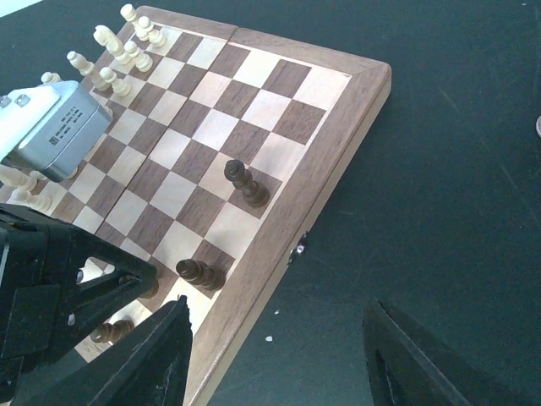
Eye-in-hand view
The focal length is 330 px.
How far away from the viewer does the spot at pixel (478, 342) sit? 18.3 cm.
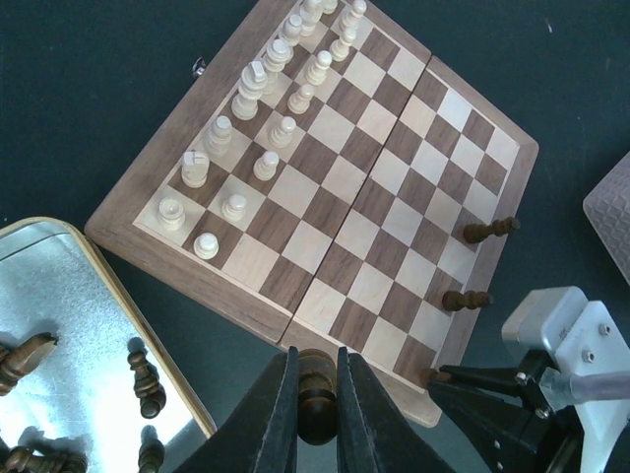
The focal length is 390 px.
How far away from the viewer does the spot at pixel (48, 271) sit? 24.3 cm.
